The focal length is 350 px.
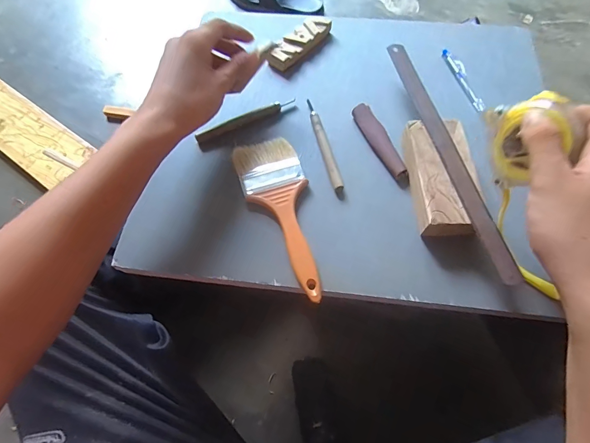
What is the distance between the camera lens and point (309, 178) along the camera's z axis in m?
0.385

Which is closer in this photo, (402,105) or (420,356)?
(402,105)

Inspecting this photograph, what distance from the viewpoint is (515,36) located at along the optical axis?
495 millimetres

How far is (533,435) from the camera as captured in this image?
0.301 m

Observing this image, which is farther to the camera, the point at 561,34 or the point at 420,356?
the point at 561,34

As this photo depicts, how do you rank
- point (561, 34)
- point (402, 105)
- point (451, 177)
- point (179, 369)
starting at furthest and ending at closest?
1. point (561, 34)
2. point (179, 369)
3. point (402, 105)
4. point (451, 177)

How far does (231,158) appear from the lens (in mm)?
396

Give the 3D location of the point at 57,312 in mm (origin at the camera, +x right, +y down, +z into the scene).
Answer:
(-174, 67, 259)

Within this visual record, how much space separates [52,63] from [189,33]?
741 millimetres

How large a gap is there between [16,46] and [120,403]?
0.944m

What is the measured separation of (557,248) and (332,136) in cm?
25.4

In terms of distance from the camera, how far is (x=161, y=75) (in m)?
0.329

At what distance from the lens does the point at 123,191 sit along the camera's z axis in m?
0.291

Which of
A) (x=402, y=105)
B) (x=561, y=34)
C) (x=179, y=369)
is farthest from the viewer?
(x=561, y=34)

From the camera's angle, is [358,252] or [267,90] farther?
[267,90]

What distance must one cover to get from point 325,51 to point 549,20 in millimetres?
780

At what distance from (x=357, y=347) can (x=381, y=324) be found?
52 millimetres

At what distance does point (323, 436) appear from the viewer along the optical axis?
18.97 inches

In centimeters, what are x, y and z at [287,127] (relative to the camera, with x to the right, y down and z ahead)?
(-0.9, -11.2, 42.0)

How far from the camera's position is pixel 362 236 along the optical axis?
0.359 m

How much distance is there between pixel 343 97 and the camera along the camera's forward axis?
44.8 centimetres

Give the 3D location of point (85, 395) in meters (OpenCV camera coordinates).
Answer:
(-0.223, 0.186, 0.376)

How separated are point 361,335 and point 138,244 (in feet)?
1.179
